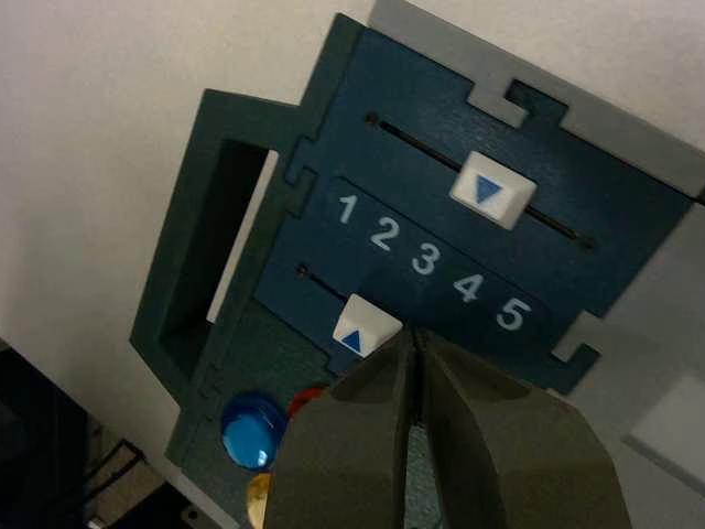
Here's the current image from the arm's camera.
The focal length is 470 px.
Q: Relative to the camera, is the spot at pixel (177, 121) farther off than the spot at pixel (458, 116)?
A: Yep
Q: Compute the depth of the spot at pixel (503, 273) in camera coordinates. Give it in m. Number only.
A: 0.132
Q: Nearer to camera: the spot at pixel (687, 163), or the bottom slider at (368, 326)?
A: spot at pixel (687, 163)
Q: Which one is farther, camera-wise: the spot at pixel (594, 173) or the spot at pixel (117, 408)?
A: spot at pixel (117, 408)
Q: how far between the bottom slider at (368, 326) and the spot at pixel (177, 121)
Give it in m. Number only.
A: 0.210
Q: What's the z-distance of the spot at pixel (539, 385) from the camera (m)? Number only.
A: 0.135
